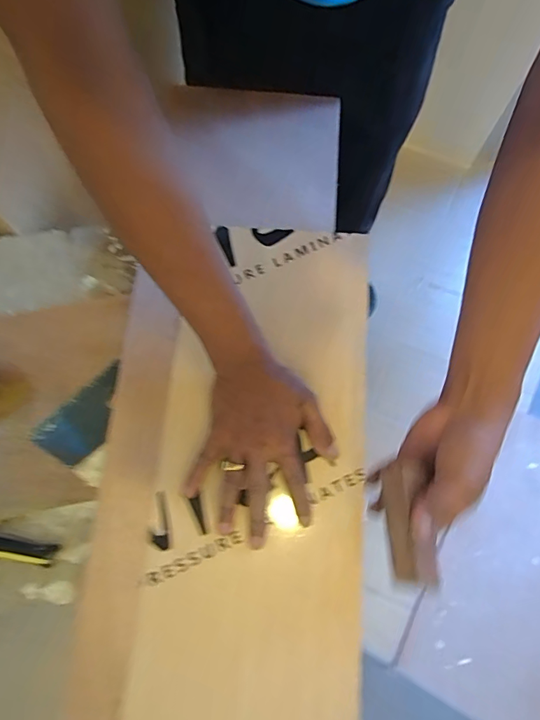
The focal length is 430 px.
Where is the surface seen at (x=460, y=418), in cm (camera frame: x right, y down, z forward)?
(17.2, 5.5, 38.5)

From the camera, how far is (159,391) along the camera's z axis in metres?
0.462

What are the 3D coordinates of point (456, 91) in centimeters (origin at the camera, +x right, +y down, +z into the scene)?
(52.2, -74.4, 123.6)

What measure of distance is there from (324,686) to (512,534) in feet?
2.694

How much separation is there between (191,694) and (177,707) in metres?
0.016

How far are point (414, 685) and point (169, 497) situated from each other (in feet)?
2.731

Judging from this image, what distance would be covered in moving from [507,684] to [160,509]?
0.946 metres

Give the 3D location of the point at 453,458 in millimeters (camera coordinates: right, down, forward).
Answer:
(163, 89, 376)

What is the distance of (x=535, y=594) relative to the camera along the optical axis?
37.36 inches

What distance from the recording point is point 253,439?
0.423 meters

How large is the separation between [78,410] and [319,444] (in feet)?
0.898

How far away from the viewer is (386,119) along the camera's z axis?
61.0cm

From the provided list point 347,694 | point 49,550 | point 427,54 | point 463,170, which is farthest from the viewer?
point 463,170

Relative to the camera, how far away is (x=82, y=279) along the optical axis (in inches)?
21.81

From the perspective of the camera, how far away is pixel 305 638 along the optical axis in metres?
0.385

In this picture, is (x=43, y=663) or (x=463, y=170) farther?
(x=463, y=170)

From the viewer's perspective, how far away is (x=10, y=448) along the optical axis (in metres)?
0.462

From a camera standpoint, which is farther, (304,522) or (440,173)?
(440,173)

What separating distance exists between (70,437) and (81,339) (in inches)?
4.47

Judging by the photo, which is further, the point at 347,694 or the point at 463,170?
the point at 463,170

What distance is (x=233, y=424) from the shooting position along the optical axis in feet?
1.398

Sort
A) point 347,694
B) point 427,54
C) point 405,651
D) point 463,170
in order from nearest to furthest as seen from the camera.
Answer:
point 347,694 < point 427,54 < point 405,651 < point 463,170

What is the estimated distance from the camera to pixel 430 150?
129.6 centimetres
